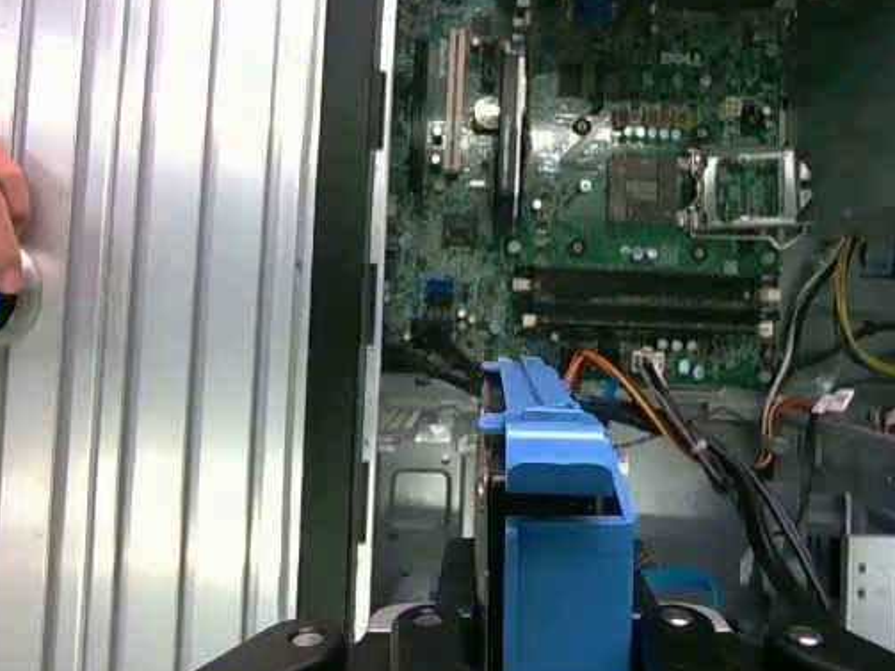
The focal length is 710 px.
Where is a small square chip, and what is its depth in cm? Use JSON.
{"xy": [643, 189], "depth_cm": 43.2}
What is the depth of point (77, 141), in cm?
44.0
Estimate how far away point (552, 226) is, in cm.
43.0
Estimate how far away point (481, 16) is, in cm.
43.3
